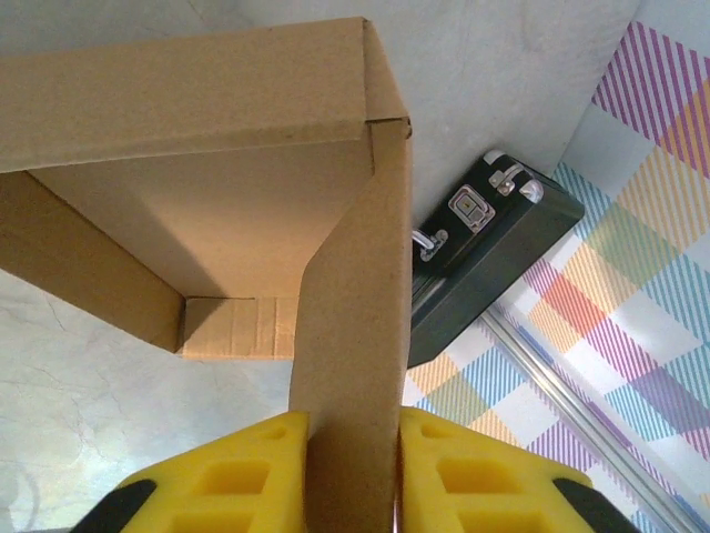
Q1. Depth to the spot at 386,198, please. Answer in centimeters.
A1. The spot at 386,198 sits about 8.0 cm away.

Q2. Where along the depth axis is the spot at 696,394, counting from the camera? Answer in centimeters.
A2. 54.7 cm from the camera.

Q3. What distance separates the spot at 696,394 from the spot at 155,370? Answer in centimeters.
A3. I get 63.3 cm.

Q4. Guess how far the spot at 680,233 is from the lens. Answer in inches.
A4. Roughly 17.6 in.

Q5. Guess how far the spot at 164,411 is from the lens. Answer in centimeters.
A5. 41.2 cm or so.

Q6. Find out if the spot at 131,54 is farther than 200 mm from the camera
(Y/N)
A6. N

